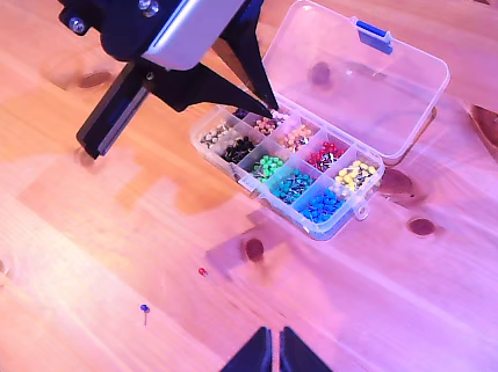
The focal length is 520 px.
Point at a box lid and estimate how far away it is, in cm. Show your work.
Location: (376, 86)
Edge pixels: (276, 34), (429, 117)
Span in pixels = sqrt((429 - 276)^2 + (117 - 34)^2) = 174 px
Physical span: about 12.4 cm
Distance from the camera = focal length * physical span / span in pixels = 520 * 12.4 / 174 = 37.1 cm
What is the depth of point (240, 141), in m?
0.360
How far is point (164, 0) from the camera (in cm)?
18.4
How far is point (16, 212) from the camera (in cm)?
38.0
